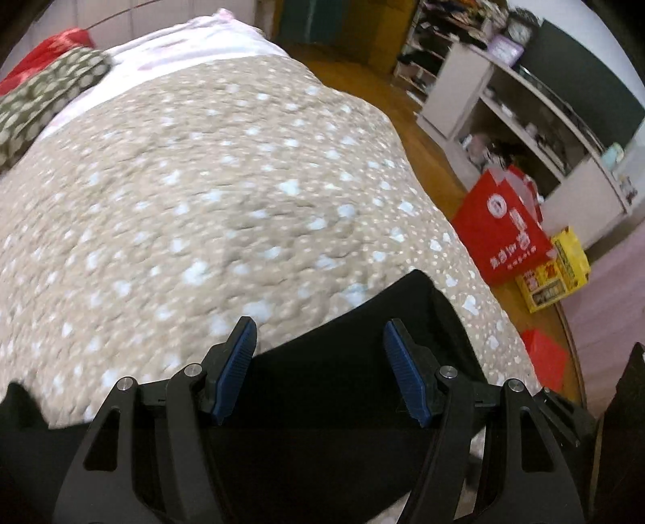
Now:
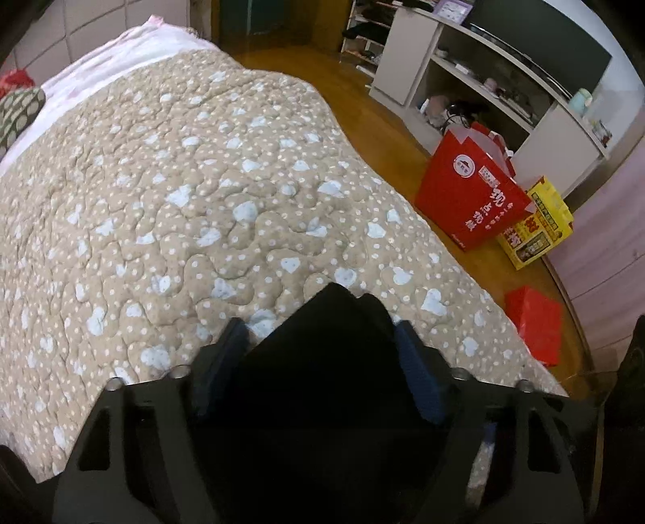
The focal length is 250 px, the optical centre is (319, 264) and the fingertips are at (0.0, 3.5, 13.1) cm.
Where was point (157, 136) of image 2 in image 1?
[257, 129]
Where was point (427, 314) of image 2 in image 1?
[466, 311]
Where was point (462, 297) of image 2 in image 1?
[490, 307]
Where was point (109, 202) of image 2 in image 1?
[216, 176]
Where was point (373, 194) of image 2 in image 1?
[433, 218]
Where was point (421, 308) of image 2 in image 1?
[462, 306]
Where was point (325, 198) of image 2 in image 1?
[403, 214]
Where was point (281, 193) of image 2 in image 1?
[373, 203]
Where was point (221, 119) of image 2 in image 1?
[317, 130]
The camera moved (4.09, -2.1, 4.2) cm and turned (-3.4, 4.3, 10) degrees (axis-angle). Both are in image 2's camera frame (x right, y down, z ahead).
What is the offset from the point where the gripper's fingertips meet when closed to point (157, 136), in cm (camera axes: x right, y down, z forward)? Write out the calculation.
Same point in image 1: (257, 129)
Lens distortion: too large to triangulate
Estimated depth ≈ 15.9 cm
Right of the camera ≈ -13.9 cm
Down from the camera ≈ -11.0 cm
Offset = (right, down, depth) − fingertips = (-13.9, -11.0, 15.9) − (0.0, 3.5, 13.1) = (-13.9, -14.5, 2.8) cm
Between the fingers? no
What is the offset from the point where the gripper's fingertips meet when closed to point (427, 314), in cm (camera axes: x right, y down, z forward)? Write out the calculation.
Same point in image 1: (466, 311)
Lens distortion: significant, but it mostly cancels in the depth
With the camera's turn undone = (466, 311) rotated by (3.4, -4.3, -10) degrees = (445, 271)
Disparity in y = 271 − 314 = -43 px
Pixels from centre = 271 − 264 = 7 px
Depth = (focal length × move down − pixels from centre × move ahead) / disparity = (250 × (-2.1) − 7 × 4.2) / (-43) = (-525 − 29.4) / (-43) = -554.4 / (-43) = 12.9 cm
Right of the camera ≈ 6.1 cm
Down from the camera ≈ 2.8 cm
Offset = (right, down, depth) − fingertips = (6.1, 2.8, 12.9) − (0.0, 3.5, 13.1) = (6.1, -0.7, -0.2) cm
Between the fingers? no
